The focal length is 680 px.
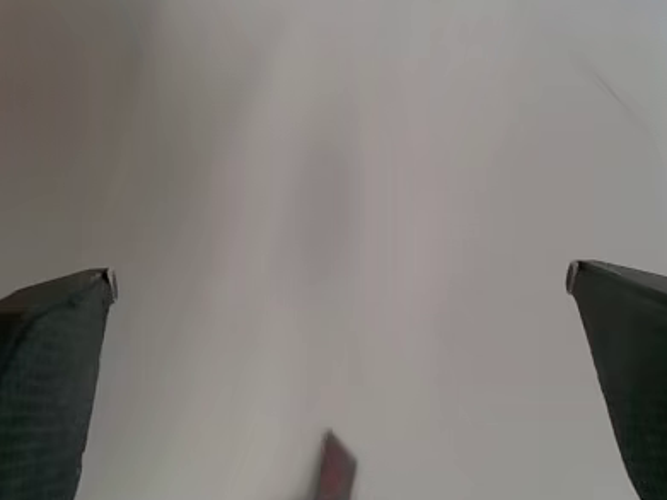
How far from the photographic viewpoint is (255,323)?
0.163m

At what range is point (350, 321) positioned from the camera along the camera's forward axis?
17.5 cm

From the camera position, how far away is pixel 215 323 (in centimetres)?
15.8

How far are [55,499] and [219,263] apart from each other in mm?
92

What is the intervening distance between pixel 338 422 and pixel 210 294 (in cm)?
4.3

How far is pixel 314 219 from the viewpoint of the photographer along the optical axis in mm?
184

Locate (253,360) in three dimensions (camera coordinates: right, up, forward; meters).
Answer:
(-0.019, -0.026, 0.159)

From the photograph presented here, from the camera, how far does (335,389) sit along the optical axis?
16.5cm

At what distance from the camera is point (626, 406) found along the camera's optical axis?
0.087m

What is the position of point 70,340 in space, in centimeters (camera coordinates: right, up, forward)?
(-3.2, -1.1, 8.2)

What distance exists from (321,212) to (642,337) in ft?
0.371

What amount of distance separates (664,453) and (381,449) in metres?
0.092

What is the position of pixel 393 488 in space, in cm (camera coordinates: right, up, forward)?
(1.4, -5.6, 15.8)

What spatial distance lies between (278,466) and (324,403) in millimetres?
19

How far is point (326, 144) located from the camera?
7.76 inches

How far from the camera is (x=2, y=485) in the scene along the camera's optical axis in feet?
0.208

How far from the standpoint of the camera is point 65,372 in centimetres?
8.0
